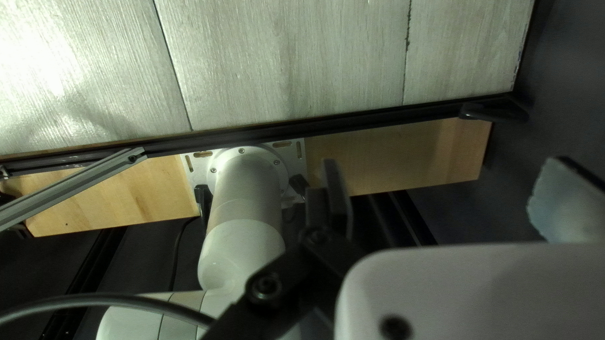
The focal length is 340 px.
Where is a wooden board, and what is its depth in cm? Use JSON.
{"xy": [467, 32], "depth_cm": 44.3}
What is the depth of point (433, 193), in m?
0.76
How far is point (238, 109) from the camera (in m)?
0.47
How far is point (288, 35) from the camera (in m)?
0.43
